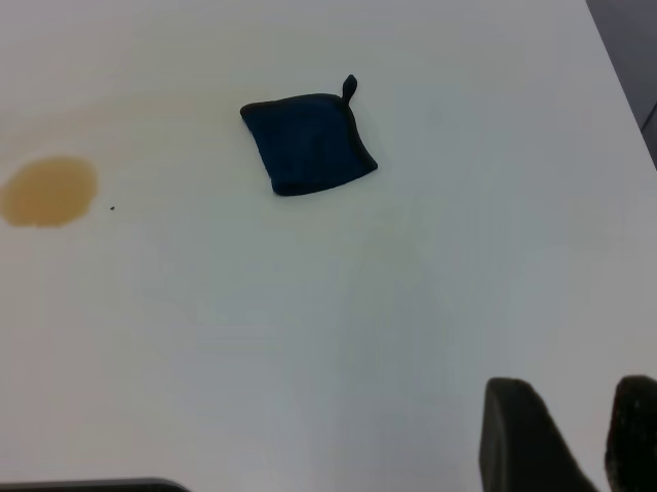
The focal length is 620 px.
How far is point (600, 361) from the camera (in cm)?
49.8
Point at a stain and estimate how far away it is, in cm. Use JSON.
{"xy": [48, 191], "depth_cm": 59.2}
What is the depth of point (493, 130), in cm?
63.0
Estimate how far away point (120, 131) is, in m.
0.632
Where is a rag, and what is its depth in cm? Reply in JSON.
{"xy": [308, 144], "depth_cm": 61.4}
